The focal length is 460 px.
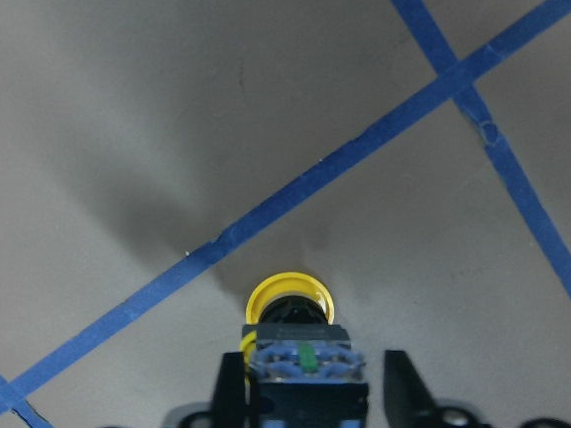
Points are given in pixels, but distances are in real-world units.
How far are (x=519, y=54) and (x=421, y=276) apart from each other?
0.101m

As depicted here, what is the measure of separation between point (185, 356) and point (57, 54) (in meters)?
0.138

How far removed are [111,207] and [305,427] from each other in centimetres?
11.6

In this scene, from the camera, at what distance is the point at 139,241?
19.6cm

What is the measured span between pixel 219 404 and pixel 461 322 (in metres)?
0.135

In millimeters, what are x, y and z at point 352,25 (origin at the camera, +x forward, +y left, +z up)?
(179, -26, 74)

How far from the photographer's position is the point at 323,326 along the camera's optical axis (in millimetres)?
172

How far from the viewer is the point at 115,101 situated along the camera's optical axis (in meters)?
0.181

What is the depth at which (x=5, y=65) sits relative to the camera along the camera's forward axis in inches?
6.87

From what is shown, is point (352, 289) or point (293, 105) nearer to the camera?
point (293, 105)

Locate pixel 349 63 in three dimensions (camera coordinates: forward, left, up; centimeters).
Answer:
(18.3, -2.5, 6.0)

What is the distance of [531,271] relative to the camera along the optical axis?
0.210 metres

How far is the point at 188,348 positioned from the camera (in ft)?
0.688

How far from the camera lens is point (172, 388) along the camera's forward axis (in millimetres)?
215

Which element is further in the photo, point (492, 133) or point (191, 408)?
point (191, 408)

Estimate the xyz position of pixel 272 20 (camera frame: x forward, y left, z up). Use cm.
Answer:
(17.7, 0.5, 7.5)

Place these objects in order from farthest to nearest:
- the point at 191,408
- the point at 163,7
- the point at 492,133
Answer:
1. the point at 191,408
2. the point at 492,133
3. the point at 163,7

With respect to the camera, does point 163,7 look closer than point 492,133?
Yes

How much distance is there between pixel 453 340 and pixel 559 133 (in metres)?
0.103

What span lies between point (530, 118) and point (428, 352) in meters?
0.114

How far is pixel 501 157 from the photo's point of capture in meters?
0.196

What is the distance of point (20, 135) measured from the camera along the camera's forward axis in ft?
0.596

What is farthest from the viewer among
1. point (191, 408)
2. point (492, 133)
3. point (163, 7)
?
point (191, 408)
